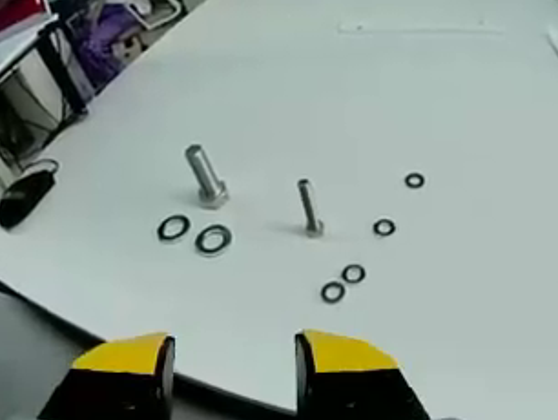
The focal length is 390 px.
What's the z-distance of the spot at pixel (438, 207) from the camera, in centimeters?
Its depth is about 33.4 cm.
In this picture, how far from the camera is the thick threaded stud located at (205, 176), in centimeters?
Somewhere near 37.3 cm.
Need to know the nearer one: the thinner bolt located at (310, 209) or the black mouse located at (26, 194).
The thinner bolt is closer to the camera.
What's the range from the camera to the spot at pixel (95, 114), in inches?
It's roughly 25.3 in from the lens.
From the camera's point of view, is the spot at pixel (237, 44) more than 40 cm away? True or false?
true
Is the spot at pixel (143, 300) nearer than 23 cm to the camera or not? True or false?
false
